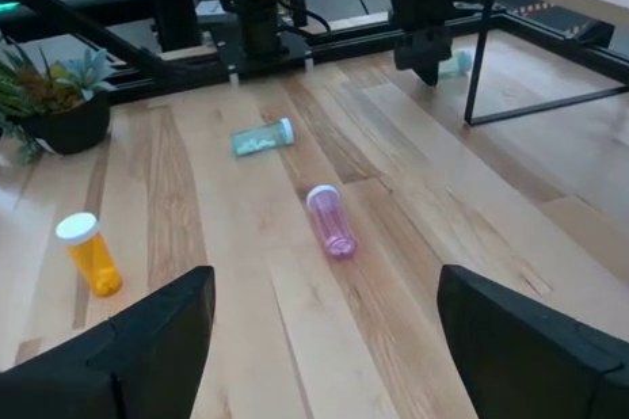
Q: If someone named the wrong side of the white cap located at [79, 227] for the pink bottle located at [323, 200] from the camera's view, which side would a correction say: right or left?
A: right
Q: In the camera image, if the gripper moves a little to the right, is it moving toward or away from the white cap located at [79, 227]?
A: away from
